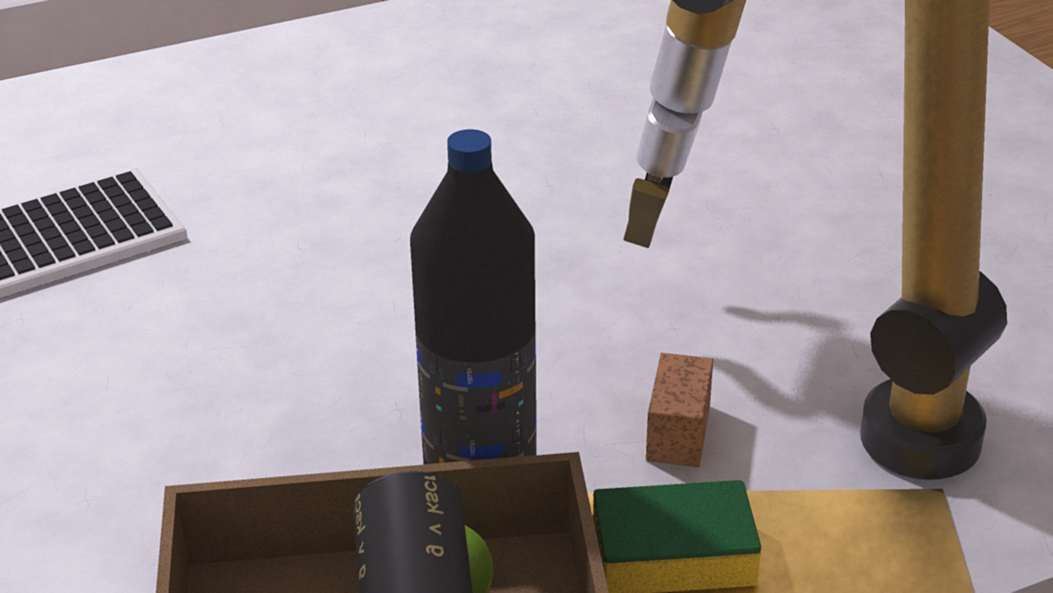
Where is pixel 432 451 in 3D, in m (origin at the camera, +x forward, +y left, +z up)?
(1.276, 0.070, -0.116)

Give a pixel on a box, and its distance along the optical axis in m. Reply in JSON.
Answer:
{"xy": [679, 409], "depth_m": 1.327}

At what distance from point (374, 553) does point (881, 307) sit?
607 millimetres

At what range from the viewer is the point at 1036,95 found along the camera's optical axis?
1821 millimetres

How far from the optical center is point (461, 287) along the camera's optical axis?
1169 millimetres

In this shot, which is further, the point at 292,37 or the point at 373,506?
the point at 292,37

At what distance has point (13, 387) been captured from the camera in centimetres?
143.9

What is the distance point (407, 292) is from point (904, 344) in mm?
474

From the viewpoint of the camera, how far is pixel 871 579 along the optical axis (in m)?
1.25

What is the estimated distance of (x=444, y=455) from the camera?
126.7 centimetres

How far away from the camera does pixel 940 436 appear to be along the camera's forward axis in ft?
4.34

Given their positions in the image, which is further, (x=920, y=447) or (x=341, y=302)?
(x=341, y=302)

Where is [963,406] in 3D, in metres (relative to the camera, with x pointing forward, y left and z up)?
(1.352, -0.347, -0.087)

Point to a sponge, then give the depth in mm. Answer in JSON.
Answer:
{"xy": [677, 536], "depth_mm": 1227}

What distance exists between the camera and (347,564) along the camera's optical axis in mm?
1258

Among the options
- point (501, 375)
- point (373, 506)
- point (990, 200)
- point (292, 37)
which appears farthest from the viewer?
point (292, 37)

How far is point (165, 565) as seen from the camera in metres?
1.16

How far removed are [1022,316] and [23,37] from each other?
151.3 cm

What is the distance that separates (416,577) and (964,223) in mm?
471
